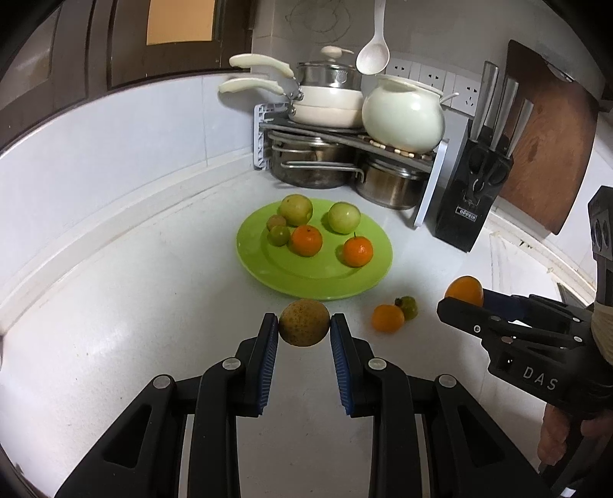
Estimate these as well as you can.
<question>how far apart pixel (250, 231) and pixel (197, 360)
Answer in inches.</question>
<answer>7.7</answer>
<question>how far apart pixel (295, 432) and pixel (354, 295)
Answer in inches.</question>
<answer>6.8</answer>
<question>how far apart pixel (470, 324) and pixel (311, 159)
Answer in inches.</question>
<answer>16.0</answer>
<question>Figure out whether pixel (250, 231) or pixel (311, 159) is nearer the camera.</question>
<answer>pixel (250, 231)</answer>
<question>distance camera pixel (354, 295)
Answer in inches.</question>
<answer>11.1</answer>
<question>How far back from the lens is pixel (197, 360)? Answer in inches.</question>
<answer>8.0</answer>
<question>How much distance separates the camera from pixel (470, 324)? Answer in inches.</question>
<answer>4.5</answer>
